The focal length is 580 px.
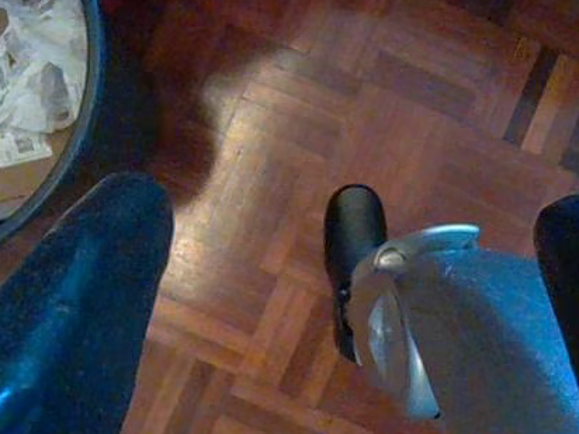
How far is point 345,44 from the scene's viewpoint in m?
0.648

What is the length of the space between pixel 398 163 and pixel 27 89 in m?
0.392

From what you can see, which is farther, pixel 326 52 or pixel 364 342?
pixel 326 52

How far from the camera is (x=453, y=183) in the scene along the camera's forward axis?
2.145 feet

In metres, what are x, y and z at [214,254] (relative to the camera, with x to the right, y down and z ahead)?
(-0.088, 0.043, 0.664)

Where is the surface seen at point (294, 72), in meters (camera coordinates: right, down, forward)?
(0.004, -0.169, 0.651)

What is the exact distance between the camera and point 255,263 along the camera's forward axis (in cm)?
66.2

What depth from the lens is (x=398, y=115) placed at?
25.61 inches

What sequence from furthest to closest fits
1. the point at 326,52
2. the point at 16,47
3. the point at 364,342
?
the point at 326,52 > the point at 16,47 > the point at 364,342

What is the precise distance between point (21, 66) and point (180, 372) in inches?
14.66

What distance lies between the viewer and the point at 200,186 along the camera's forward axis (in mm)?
661

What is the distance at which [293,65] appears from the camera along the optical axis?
25.62 inches

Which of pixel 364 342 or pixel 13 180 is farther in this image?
pixel 13 180

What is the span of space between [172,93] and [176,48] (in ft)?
0.173

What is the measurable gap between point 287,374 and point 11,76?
424mm

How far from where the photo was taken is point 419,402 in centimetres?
31.9

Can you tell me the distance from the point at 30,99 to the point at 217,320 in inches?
12.28

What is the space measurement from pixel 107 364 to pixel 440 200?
61.6 centimetres

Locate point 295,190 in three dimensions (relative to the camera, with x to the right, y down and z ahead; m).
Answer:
(0.006, -0.032, 0.657)

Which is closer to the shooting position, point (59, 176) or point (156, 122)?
point (59, 176)

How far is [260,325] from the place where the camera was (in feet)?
2.183

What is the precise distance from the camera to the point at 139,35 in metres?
0.654

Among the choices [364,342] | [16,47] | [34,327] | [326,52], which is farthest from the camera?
[326,52]
